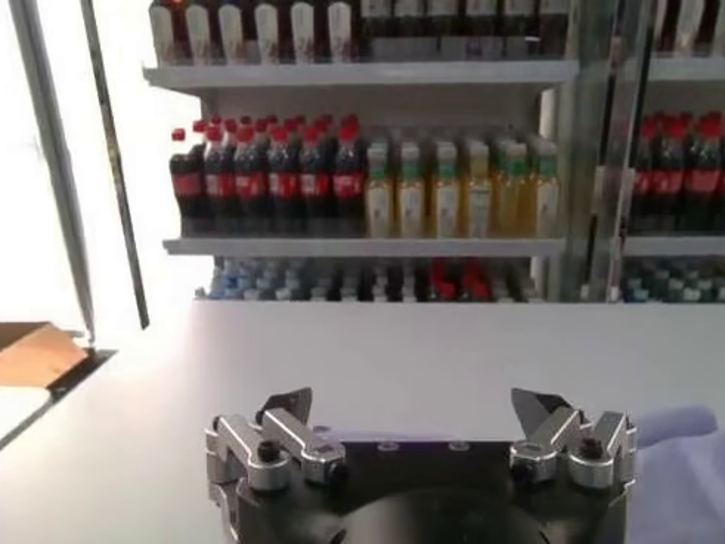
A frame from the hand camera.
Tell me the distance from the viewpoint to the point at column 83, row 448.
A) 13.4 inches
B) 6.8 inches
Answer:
A) 13.4 inches
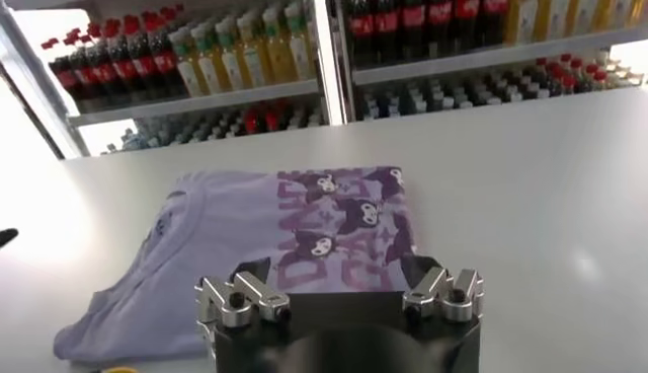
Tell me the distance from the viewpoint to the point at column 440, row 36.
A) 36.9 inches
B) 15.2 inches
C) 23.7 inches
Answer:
A) 36.9 inches
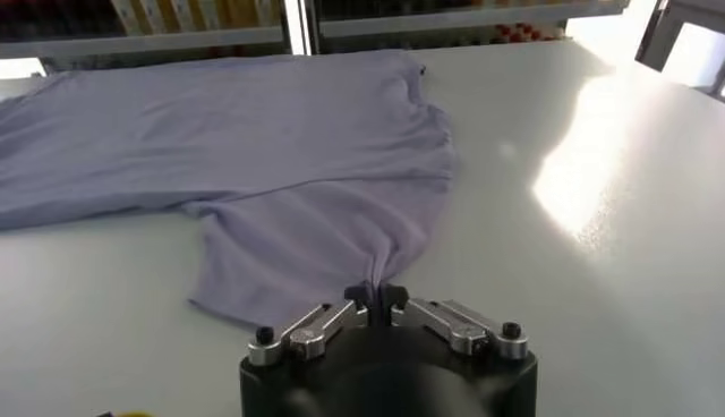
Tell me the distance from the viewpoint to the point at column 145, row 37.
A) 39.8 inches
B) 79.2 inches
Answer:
A) 39.8 inches
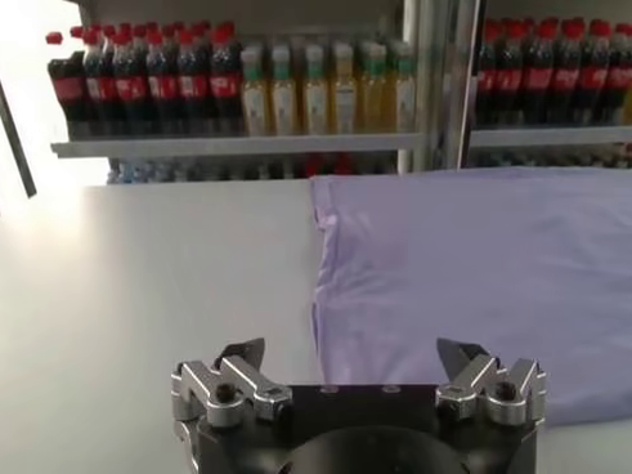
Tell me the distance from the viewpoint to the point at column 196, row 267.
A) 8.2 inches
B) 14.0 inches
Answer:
B) 14.0 inches
